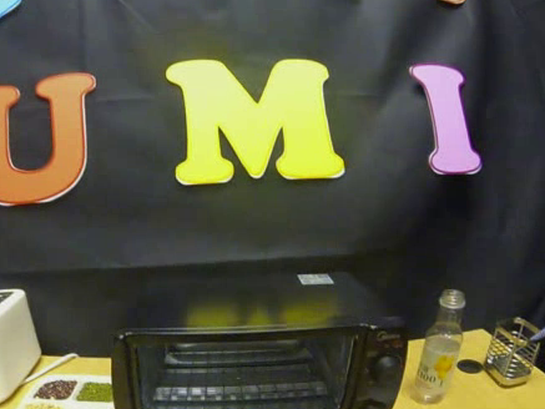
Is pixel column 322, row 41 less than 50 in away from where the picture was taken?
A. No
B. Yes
B

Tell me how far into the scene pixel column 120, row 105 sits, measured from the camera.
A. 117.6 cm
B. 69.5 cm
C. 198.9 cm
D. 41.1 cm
B

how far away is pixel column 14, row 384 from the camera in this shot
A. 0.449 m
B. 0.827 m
A

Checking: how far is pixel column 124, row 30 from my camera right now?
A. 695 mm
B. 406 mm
A

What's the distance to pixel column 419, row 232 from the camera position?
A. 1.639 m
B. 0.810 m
B

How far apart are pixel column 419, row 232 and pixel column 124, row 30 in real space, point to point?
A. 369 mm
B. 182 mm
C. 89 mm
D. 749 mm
D

